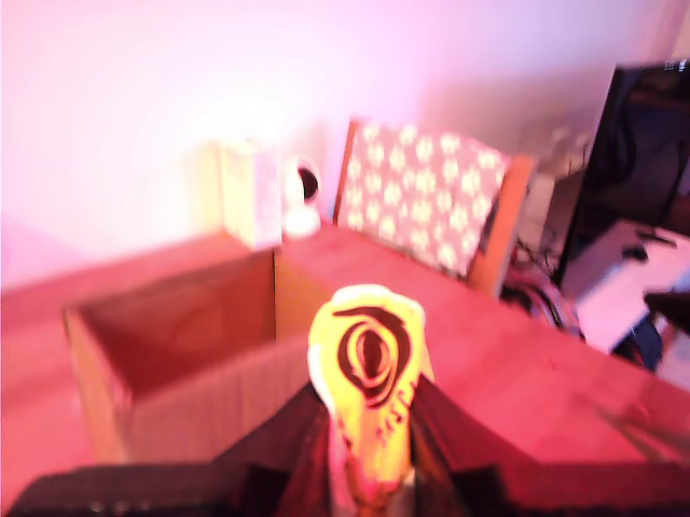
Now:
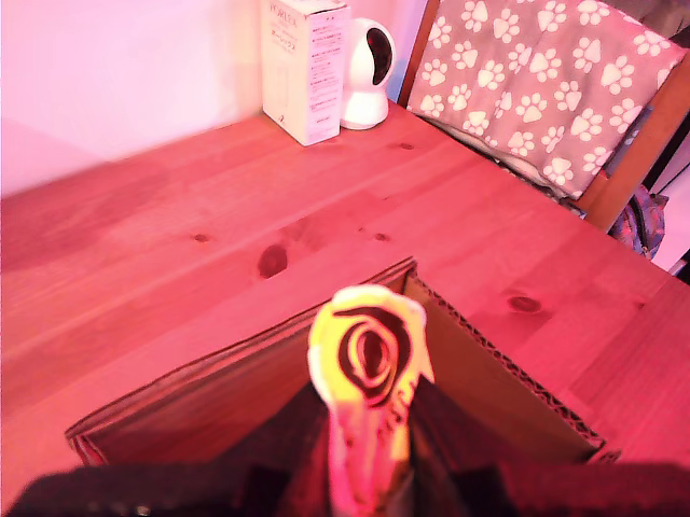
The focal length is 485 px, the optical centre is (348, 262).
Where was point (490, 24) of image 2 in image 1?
[386, 160]
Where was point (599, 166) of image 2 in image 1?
[474, 249]
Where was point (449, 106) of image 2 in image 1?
[367, 219]
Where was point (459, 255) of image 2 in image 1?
hidden
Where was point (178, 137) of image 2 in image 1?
[155, 247]
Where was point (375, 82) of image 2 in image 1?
[306, 201]
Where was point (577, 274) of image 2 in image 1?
[457, 319]
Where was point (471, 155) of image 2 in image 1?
[386, 253]
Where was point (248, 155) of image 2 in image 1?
[209, 256]
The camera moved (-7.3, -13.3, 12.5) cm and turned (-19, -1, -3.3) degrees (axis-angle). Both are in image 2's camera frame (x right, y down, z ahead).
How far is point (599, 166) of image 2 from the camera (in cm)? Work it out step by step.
In image 1: (474, 249)
Lens distortion: small
With the camera's turn undone = (474, 249) rotated by (19, 1, 3.3) degrees = (497, 88)
Parallax in x = 497 - 599 = -102 px
Pixels from centre = 497 - 348 = 149 px
Depth = (focal length * move right - pixels from centre * move ahead) / parallax = (485 * (-7.3) - 149 * 12.5) / (-102) = (-3540.5 - 1862.5) / (-102) = -5403 / (-102) = 53.0 cm
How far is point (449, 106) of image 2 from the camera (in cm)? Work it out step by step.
In image 1: (367, 219)
Lens distortion: small
With the camera's turn undone = (367, 219) rotated by (19, 1, 3.3) degrees = (385, 47)
Parallax in x = 385 - 449 = -64 px
Pixels from centre = 385 - 348 = 37 px
Depth = (focal length * move right - pixels from centre * move ahead) / parallax = (485 * (-7.3) - 37 * 12.5) / (-64) = (-3540.5 - 462.5) / (-64) = -4003 / (-64) = 62.5 cm
